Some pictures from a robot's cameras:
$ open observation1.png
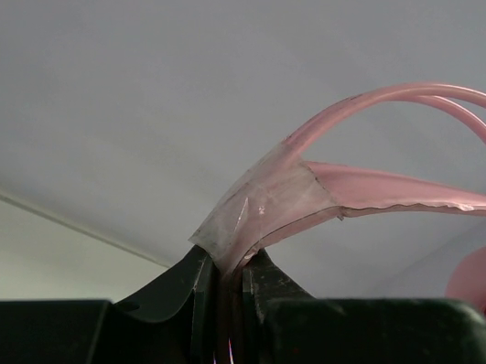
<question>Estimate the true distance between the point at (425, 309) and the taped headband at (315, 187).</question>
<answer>~8.9 cm.</answer>
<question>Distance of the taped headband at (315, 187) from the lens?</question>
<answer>~12.0 cm.</answer>
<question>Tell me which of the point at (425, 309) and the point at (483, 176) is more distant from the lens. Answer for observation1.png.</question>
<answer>The point at (483, 176).</answer>
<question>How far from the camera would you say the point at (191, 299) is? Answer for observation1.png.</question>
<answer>~8.0 cm.</answer>
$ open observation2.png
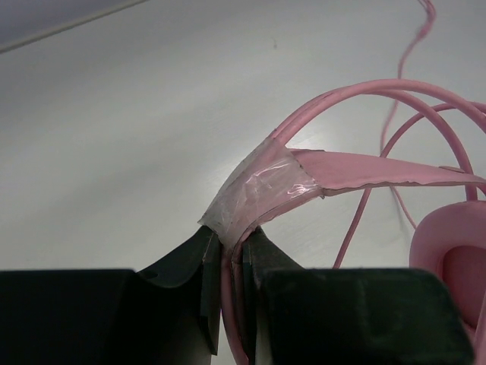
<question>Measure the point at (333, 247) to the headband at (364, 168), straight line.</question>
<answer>~32.9 cm.</answer>
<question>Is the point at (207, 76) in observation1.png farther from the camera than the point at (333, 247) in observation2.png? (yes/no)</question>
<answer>Yes.</answer>
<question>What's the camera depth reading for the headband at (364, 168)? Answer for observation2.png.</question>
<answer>~13.0 cm.</answer>
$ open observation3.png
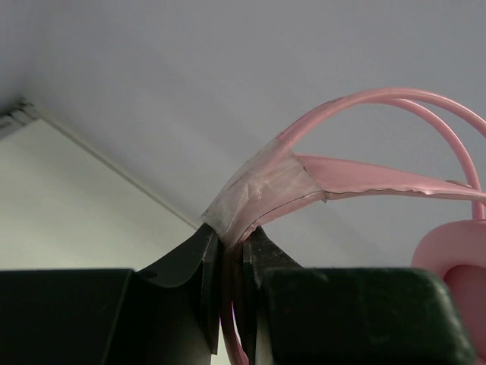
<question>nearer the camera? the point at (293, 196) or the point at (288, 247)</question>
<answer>The point at (293, 196).</answer>
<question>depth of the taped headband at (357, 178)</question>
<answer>~12.3 cm.</answer>
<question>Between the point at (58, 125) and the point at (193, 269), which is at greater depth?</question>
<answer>The point at (58, 125).</answer>
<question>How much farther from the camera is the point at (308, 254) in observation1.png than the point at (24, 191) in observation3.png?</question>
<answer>35.3 cm.</answer>
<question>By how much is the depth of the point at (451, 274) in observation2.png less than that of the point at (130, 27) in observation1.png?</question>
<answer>33.8 cm.</answer>
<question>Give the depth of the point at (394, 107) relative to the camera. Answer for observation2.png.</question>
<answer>~50.5 cm.</answer>
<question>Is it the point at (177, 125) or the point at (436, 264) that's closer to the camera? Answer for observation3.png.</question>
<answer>The point at (436, 264).</answer>
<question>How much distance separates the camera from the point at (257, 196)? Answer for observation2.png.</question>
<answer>~11.6 cm.</answer>
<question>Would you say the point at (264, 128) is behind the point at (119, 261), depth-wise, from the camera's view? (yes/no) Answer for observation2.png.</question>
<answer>Yes.</answer>
